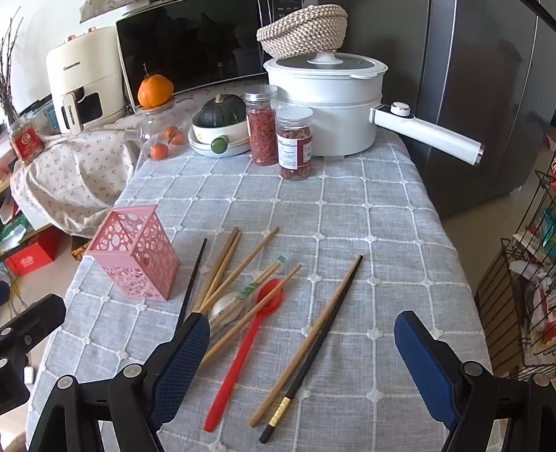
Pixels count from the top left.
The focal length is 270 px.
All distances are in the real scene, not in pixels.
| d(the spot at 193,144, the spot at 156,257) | 12 inches |
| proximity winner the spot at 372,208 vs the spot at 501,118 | The spot at 372,208 |
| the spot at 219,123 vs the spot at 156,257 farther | The spot at 219,123 |
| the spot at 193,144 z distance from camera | 21 inches |
